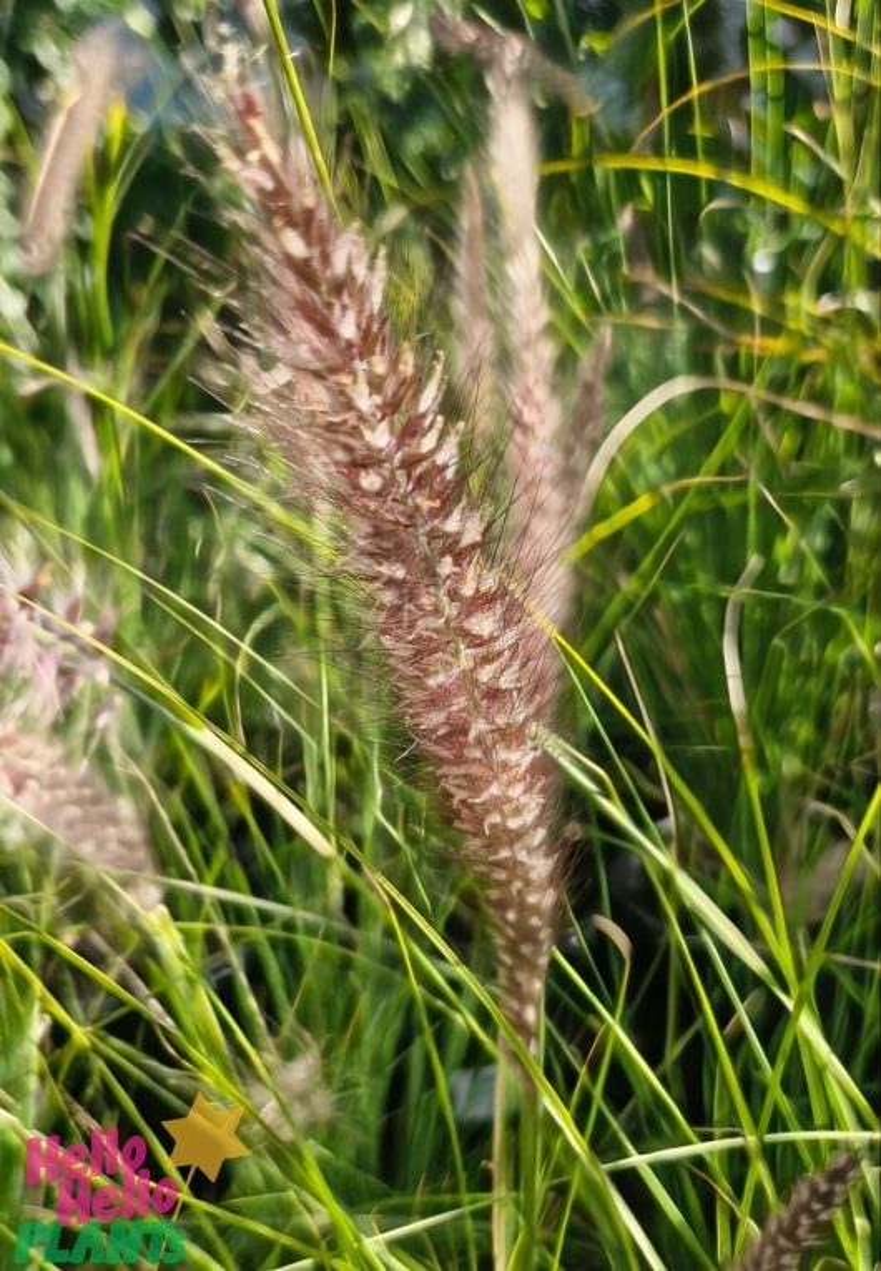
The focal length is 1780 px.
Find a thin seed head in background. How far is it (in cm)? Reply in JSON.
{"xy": [75, 138], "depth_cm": 52.7}
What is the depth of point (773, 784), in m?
0.532
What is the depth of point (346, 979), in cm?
51.9
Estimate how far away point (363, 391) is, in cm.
36.2
